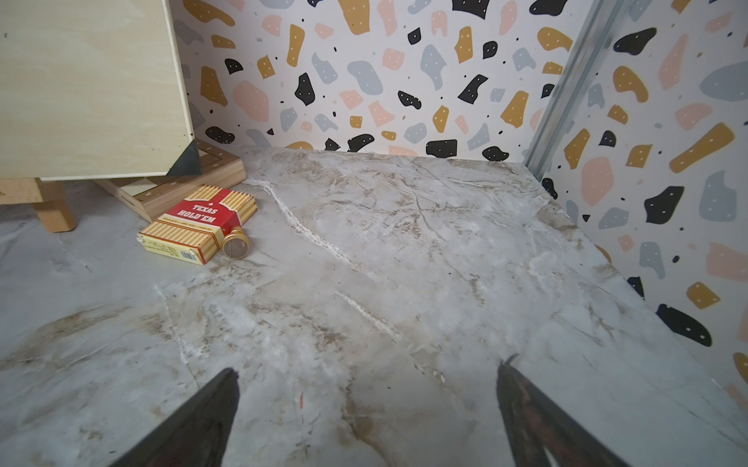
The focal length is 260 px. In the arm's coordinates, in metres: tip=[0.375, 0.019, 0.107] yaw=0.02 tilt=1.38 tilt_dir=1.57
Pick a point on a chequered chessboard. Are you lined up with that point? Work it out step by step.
Chequered chessboard: pixel (177, 181)
Going straight down, the gripper lands at: (357, 460)
Error right in the picture ≈ -0.213 m
Error up in the picture ≈ 0.219 m
Picture right, in the arm's axes = (cos(yaw), sin(yaw)) = (cos(0.02), sin(0.02)) = (1.000, 0.020)
Picture up, in the arm's axes = (-sin(yaw), cos(yaw)) = (-0.020, 1.000)
Move = error right × picture right + error up × picture up = -0.213 × (1.000, 0.020) + 0.219 × (-0.020, 1.000) = (-0.217, 0.215) m
Goal = tip + move = (0.375, 0.019) + (-0.217, 0.215) = (0.158, 0.234) m
Length of the move = √((-0.217)² + 0.215²) = 0.305 m
Lined up (within 0.02 m)? 0.305 ≥ 0.02, so no
